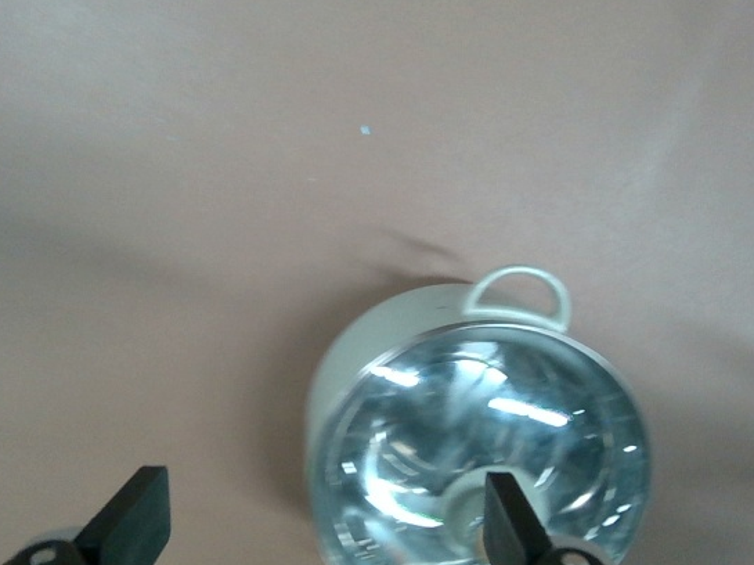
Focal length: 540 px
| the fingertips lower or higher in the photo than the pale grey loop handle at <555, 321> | Lower. |
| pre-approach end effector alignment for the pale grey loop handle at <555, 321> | Right: 141 mm; up: 28 mm. |
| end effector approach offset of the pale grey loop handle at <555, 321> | 202 mm. |
